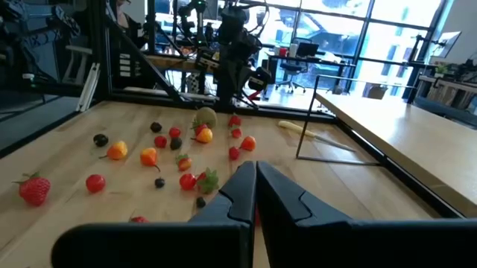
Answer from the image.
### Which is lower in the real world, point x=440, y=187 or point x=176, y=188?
Point x=176, y=188

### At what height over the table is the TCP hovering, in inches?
7.1 inches

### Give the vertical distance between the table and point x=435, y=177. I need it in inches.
5.8 inches

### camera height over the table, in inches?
9.4 inches

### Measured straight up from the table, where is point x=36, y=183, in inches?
1.2 inches

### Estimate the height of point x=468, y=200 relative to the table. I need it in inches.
5.8 inches

